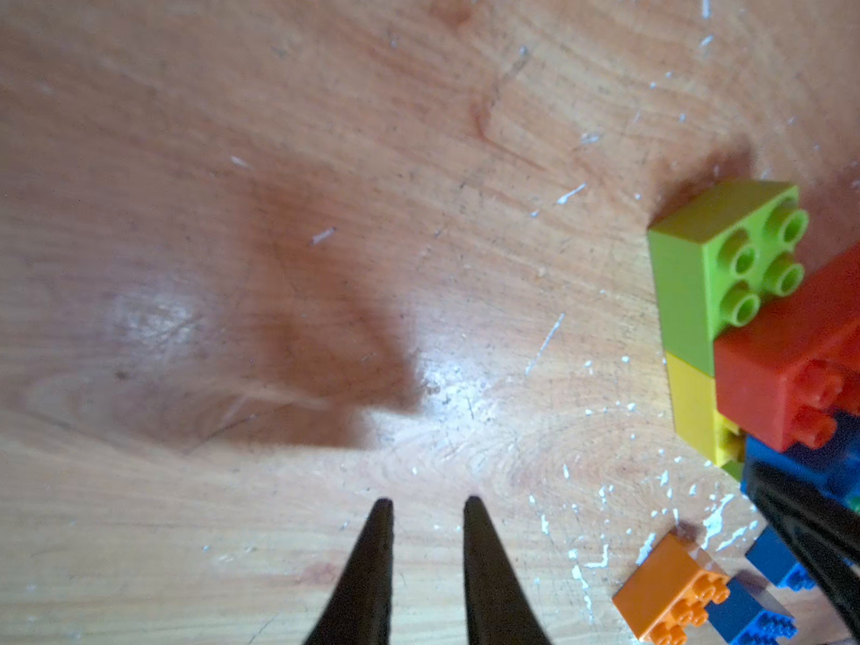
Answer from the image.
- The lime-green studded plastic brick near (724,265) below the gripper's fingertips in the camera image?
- no
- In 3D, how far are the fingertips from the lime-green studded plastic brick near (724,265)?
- 105 millimetres
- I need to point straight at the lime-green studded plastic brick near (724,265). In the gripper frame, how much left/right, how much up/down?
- right 84 millimetres, then up 53 millimetres
